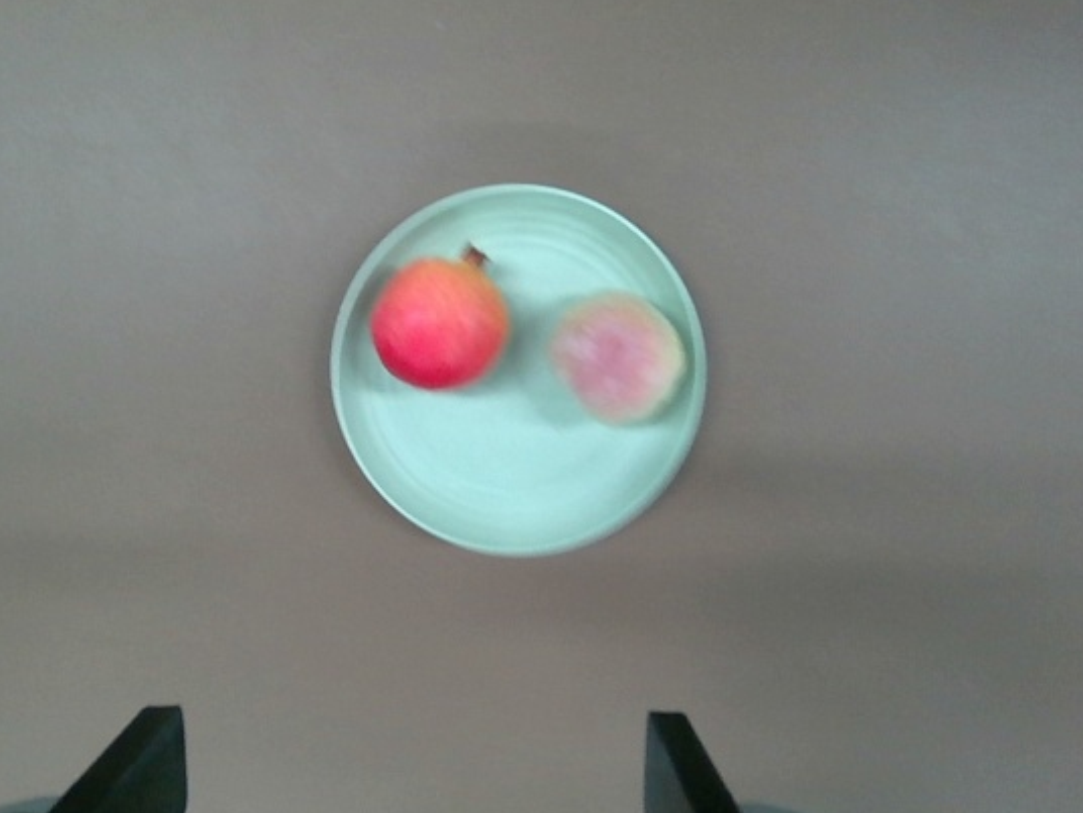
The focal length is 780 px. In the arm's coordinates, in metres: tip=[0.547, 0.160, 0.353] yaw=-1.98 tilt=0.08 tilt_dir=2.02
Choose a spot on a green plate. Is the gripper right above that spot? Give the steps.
Green plate: at (498, 466)
Where the gripper would land: (479, 442)
Error right in the image ≈ 0.011 m
Error up in the image ≈ -0.016 m
Image right, in the arm's axes = (cos(yaw), sin(yaw)) = (cos(-1.98), sin(-1.98)) = (-0.398, -0.917)
Image up, in the arm's axes = (-sin(yaw), cos(yaw)) = (0.917, -0.398)
Move = error right × image right + error up × image up = 0.011 × (-0.398, -0.917) + (-0.016) × (0.917, -0.398) = (-0.019, -0.004) m
Target = tip + move = (0.547, 0.160) + (-0.019, -0.004) = (0.528, 0.156) m
Length of the move = √((-0.019)² + (-0.004)²) = 0.019 m
Lined up (within 0.02 m)? 0.019 < 0.02, so yes
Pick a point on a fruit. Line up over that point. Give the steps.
Fruit: at (439, 320)
Where the gripper would land: (479, 442)
Error right in the image ≈ -0.019 m
Error up in the image ≈ 0.079 m
Image right, in the arm's axes = (cos(yaw), sin(yaw)) = (cos(-1.98), sin(-1.98)) = (-0.398, -0.917)
Image up, in the arm's axes = (-sin(yaw), cos(yaw)) = (0.917, -0.398)
Move = error right × image right + error up × image up = -0.019 × (-0.398, -0.917) + 0.079 × (0.917, -0.398) = (0.080, -0.014) m
Target = tip + move = (0.547, 0.160) + (0.080, -0.014) = (0.627, 0.146) m
Length of the move = √(0.080² + (-0.014)²) = 0.081 m
Lined up before the move (within 0.02 m)? 0.081 ≥ 0.02, so no
